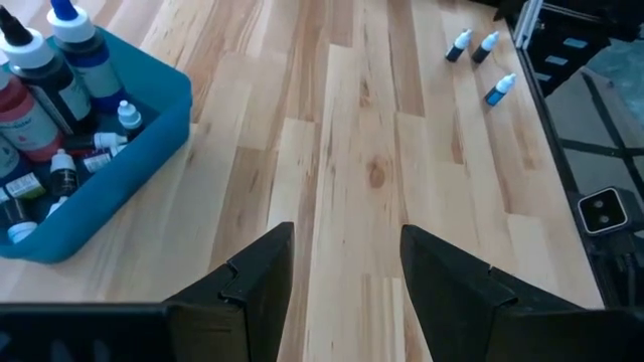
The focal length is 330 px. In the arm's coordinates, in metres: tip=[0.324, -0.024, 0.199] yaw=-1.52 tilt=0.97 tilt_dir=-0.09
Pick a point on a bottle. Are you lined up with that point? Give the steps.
Bottle: pixel (78, 39)
Where the gripper would land if lowered straight down: (289, 342)
Error right in the image ≈ -0.197 m
Error up in the image ≈ 0.198 m
Image right, in the arm's axes = (cos(yaw), sin(yaw)) = (cos(-1.52), sin(-1.52)) = (0.051, -0.999)
Image up, in the arm's axes = (-sin(yaw), cos(yaw)) = (0.999, 0.051)
Move = error right × image right + error up × image up = -0.197 × (0.051, -0.999) + 0.198 × (0.999, 0.051) = (0.188, 0.207) m
Target = tip + move = (0.324, -0.024) + (0.188, 0.207) = (0.512, 0.183) m
Length of the move = √(0.188² + 0.207²) = 0.280 m
Lined up (within 0.02 m)? 0.280 ≥ 0.02, so no
